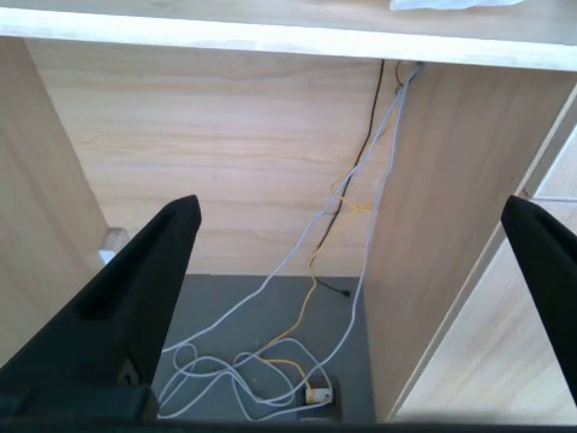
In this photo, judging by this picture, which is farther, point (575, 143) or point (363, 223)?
point (363, 223)

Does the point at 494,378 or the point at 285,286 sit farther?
the point at 285,286

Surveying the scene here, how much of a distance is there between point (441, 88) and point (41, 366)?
2.164 feet

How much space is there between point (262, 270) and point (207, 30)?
3.355ft

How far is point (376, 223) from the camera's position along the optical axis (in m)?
1.06

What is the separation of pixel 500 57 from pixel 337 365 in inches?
37.94

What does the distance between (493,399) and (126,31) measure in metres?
0.86

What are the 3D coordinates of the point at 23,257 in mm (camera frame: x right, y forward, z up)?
(-503, 820, -81)

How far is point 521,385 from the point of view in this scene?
702 millimetres

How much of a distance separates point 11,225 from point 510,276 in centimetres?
83.9

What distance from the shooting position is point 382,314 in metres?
0.95

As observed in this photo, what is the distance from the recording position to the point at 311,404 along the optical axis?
1.02 meters

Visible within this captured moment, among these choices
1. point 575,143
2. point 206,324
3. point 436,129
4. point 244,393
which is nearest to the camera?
point 575,143

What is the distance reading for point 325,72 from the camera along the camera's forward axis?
80.6cm

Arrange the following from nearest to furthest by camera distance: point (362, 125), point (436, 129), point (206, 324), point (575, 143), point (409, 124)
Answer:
point (575, 143) → point (436, 129) → point (409, 124) → point (362, 125) → point (206, 324)

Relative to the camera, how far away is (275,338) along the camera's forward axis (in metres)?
1.13

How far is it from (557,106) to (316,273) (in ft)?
3.19

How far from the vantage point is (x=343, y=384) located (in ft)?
3.44

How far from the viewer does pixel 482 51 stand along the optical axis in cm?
26.4

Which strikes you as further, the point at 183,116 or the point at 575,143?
the point at 183,116

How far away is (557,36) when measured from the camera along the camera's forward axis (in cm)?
27.4

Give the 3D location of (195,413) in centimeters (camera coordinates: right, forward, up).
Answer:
(-23.4, 104.4, -50.5)

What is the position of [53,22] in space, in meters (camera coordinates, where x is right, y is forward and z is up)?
(-0.148, 0.274, 0.124)
